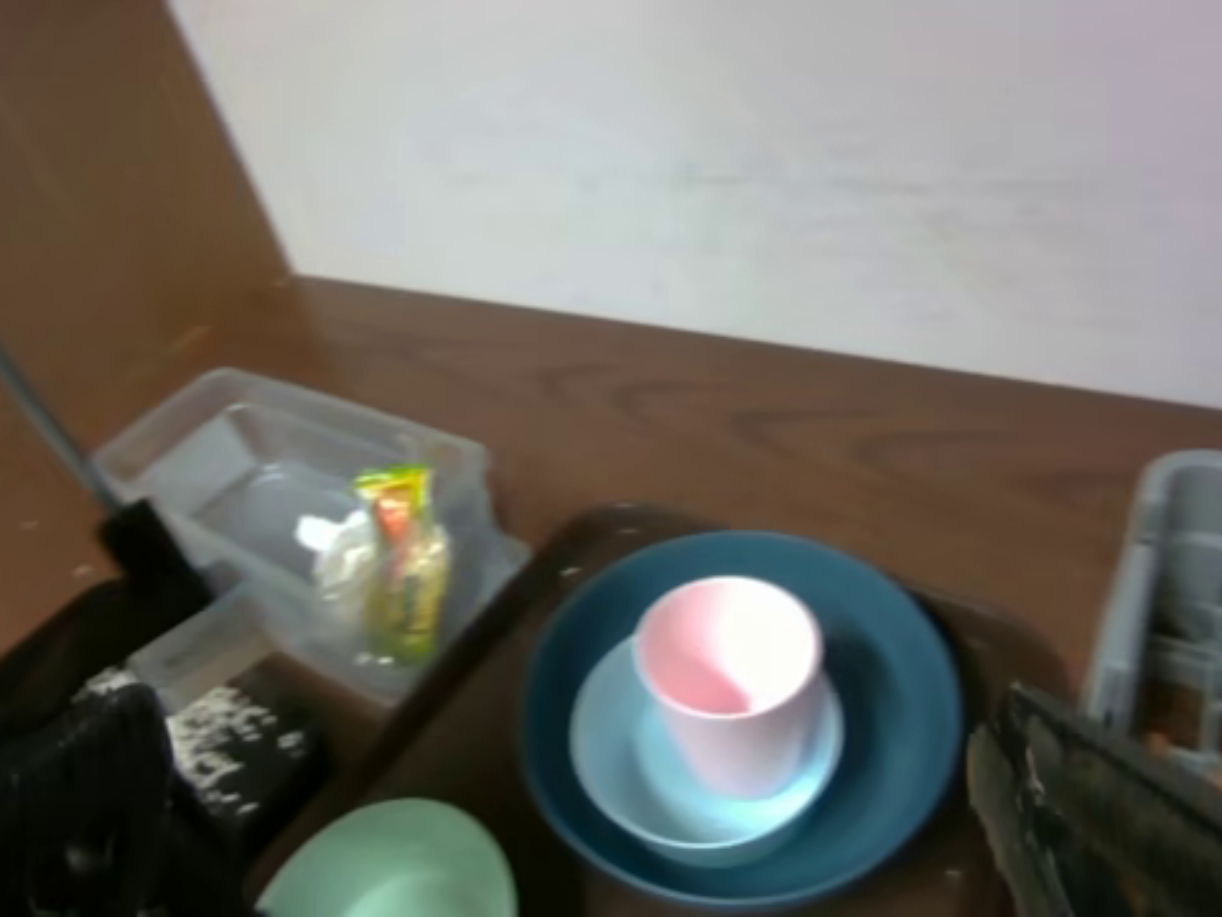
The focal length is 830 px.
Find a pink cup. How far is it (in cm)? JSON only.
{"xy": [729, 635], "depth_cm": 38.0}
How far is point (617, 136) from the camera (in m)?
0.656
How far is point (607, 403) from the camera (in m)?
0.684
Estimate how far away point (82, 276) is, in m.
0.898
